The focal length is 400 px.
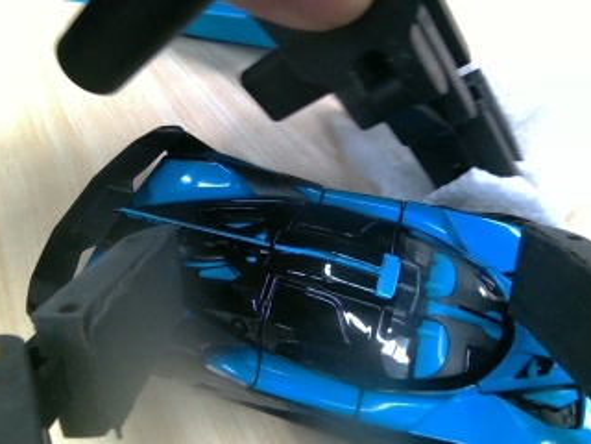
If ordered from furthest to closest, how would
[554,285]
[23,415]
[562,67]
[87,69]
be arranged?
1. [562,67]
2. [87,69]
3. [554,285]
4. [23,415]

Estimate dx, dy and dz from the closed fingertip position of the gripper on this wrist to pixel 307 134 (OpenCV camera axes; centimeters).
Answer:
(-0.8, -4.4, 5.9)

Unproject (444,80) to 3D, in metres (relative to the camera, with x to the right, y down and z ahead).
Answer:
(0.033, -0.031, 0.088)

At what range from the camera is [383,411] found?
0.287 ft

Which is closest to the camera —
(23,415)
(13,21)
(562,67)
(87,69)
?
(23,415)

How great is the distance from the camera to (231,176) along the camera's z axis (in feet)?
0.403

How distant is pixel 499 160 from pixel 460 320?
49 millimetres

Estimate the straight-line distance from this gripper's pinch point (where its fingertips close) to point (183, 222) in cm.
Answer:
4.4

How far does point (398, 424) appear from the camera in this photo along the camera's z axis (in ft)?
0.282

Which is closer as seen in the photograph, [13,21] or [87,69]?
[87,69]

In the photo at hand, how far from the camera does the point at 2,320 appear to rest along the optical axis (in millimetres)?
134

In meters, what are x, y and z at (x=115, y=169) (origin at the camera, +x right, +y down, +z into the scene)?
(-0.054, -0.016, 0.123)

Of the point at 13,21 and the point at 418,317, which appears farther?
the point at 13,21

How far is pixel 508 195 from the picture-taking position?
0.375ft

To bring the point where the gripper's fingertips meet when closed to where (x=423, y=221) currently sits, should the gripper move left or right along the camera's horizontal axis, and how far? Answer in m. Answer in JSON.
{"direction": "right", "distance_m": 0.023}

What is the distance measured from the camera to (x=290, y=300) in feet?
0.306

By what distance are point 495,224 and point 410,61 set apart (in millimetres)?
54

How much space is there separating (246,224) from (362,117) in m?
0.041

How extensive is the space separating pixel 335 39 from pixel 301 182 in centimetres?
4.9

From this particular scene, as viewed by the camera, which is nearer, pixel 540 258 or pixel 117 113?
pixel 540 258

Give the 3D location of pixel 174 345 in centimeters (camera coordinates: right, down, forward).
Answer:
(-2.9, 3.0, 9.9)

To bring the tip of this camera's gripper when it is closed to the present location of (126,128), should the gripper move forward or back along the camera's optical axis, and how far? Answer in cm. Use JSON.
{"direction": "forward", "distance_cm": 7.1}

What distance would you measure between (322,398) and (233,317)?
28 millimetres

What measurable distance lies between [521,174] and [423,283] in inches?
2.27

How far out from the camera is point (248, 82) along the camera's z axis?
112 millimetres

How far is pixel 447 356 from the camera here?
9.2cm

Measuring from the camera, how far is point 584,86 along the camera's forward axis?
174mm
